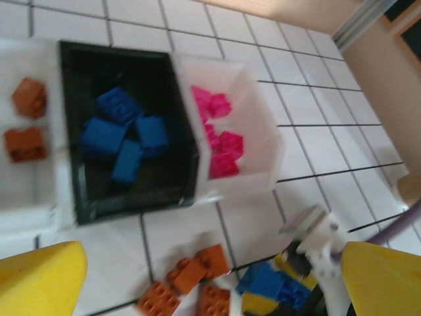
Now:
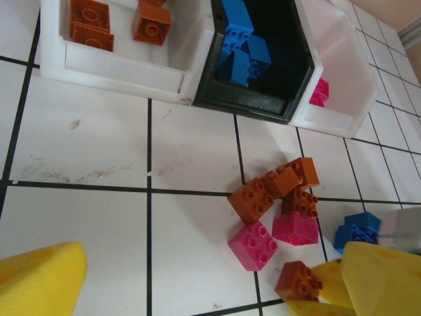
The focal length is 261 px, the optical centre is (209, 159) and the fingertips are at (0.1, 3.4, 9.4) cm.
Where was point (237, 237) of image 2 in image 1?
out of view
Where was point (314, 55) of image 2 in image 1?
[200, 138]
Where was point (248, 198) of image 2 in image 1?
[148, 310]
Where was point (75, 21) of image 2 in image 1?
out of view
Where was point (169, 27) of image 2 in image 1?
[42, 147]
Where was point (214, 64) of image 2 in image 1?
[83, 189]
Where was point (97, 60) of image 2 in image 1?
out of view
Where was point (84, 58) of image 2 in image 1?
out of view
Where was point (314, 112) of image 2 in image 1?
[217, 186]
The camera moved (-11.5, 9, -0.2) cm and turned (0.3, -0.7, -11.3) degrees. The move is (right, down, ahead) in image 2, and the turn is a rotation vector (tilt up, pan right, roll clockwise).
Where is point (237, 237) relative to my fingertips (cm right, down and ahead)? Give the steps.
In image 1: out of view, so can't triangulate
Depth ~ 23.5 cm
Right of the camera = (x - centre x) * depth / focal length = (237 - 209) * 23.5 / 261 = 2.5 cm
Down from the camera = (y - centre y) * depth / focal length = (237 - 159) * 23.5 / 261 = 7.0 cm
Offset = (right, down, depth) - fingertips = (2.5, 7.0, 23.5) - (0.1, 3.4, 9.4) = (2.4, 3.6, 14.1) cm
Would closing now pinch that exact spot? no
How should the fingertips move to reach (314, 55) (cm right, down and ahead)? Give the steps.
In image 1: (200, 138)
Lens distortion: small
With the camera's turn undone = (200, 138) rotated by (-0.3, 0.7, 11.3) degrees = (207, 138)
Shift in x = 207 - 314 = -107 px
Pixels from centre = 207 - 209 = -2 px
Depth = (focal length * move right - pixels from centre * move ahead) / shift = (261 * (-11.5) - (-2) * (-0.2)) / (-107) = (-3001.5 - 0.4) / (-107) = -3001.9 / (-107) = 28.1 cm
Right of the camera = (x - centre x) * depth / focal length = (314 - 209) * 28.1 / 261 = 11.3 cm
Down from the camera = (y - centre y) * depth / focal length = (55 - 159) * 28.1 / 261 = -11.2 cm
Offset = (right, down, depth) - fingertips = (11.3, -11.2, 28.1) - (0.1, 3.4, 9.4) = (11.2, -14.6, 18.7) cm
Would closing now pinch that exact spot? no
